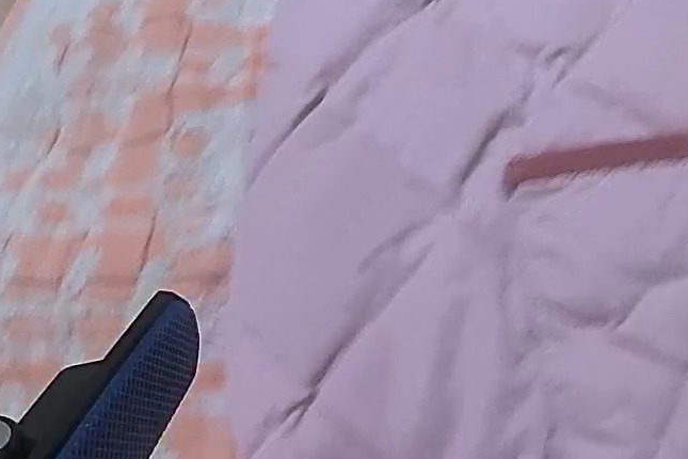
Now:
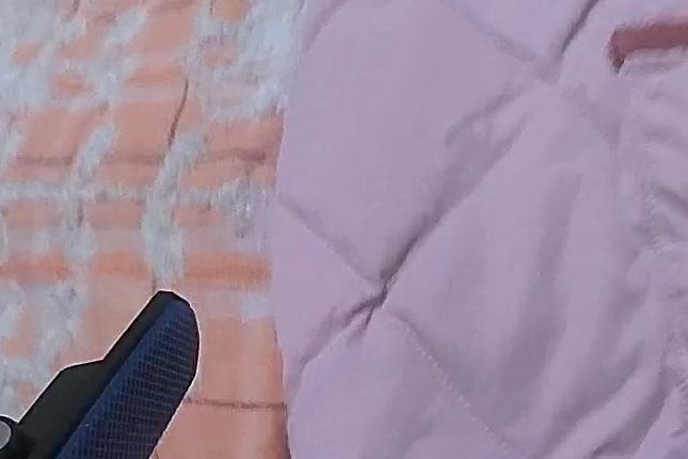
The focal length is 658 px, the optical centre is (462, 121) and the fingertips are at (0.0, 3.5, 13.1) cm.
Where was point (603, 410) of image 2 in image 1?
out of view
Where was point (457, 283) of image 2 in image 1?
[370, 386]
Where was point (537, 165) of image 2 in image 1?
[436, 287]
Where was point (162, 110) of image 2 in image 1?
[135, 237]
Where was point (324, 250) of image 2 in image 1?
[266, 361]
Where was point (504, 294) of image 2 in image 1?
[408, 394]
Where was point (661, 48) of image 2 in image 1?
[549, 175]
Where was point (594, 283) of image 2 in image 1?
[484, 383]
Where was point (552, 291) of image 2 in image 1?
[447, 392]
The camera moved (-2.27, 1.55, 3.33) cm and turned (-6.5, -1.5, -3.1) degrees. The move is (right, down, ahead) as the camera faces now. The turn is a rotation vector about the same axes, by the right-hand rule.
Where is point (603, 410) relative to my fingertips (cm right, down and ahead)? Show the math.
In image 1: out of view, so can't triangulate
Depth by eye: about 13.3 cm
Right of the camera: about 3.1 cm
Down from the camera: about 6.4 cm
From the fingertips = (right, down, depth) - fingertips = (3.1, 6.4, 13.3) - (0.0, 3.5, 13.1) = (3.1, 2.9, 0.2) cm
Between the fingers? no
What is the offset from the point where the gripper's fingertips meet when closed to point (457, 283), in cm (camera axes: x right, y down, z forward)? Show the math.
In image 1: (370, 386)
Lens distortion: too large to triangulate
Depth by eye: about 14.3 cm
Right of the camera = (x - centre x) * depth / focal length = (457 - 462) * 14.3 / 658 = -0.1 cm
Down from the camera = (y - centre y) * depth / focal length = (283 - 121) * 14.3 / 658 = 3.5 cm
From the fingertips = (right, down, depth) - fingertips = (-0.1, 3.5, 14.3) - (0.0, 3.5, 13.1) = (-0.1, 0.0, 1.2) cm
Between the fingers? maybe
